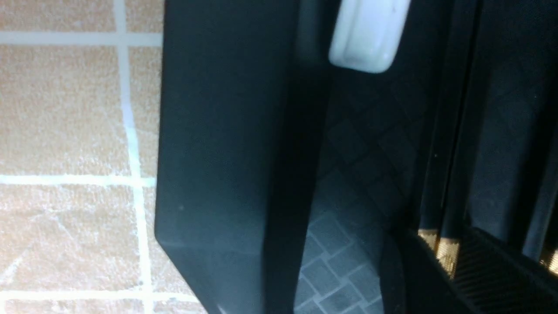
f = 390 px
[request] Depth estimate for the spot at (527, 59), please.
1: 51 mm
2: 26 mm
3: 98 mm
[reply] 3
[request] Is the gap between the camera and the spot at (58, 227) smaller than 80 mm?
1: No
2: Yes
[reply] 1
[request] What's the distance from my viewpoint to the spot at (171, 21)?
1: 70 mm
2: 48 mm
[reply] 1
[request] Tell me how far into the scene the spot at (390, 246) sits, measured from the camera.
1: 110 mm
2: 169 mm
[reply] 1
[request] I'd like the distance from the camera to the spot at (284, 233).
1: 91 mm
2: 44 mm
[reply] 1
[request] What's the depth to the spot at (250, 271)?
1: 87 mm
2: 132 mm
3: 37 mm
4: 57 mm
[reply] 1
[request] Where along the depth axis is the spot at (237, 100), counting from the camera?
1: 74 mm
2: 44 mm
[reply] 1
